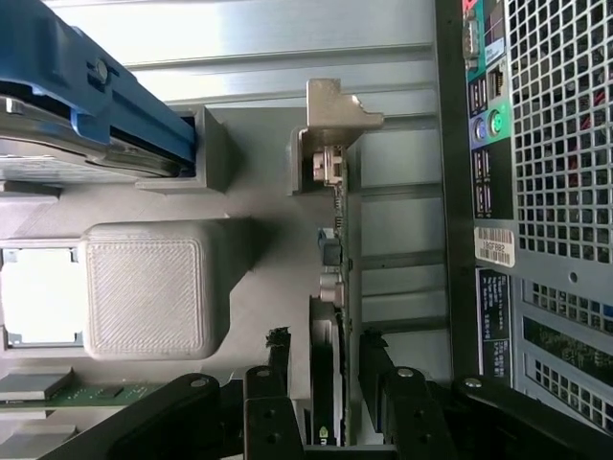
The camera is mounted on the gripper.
<question>Which is further into the scene, the surface at (345, 187) or the surface at (509, 369)?</question>
<answer>The surface at (509, 369)</answer>
<question>Which is further into the scene, the surface at (253, 245) or the surface at (147, 103)?</question>
<answer>The surface at (253, 245)</answer>
<question>distance from camera to the surface at (468, 172)? Use centimeters.</question>
<answer>20.4 centimeters</answer>
<question>Would you say the surface at (60, 268) sits under 40 centimeters away from the camera? Yes or no?</question>
<answer>Yes</answer>
<question>Where along the depth axis is the surface at (404, 139), counting from the camera? Use centimeters.</question>
<answer>21.9 centimeters</answer>
<question>From the surface at (468, 172), how far is the surface at (147, 103)? Use centimeters.</question>
<answer>16.4 centimeters</answer>
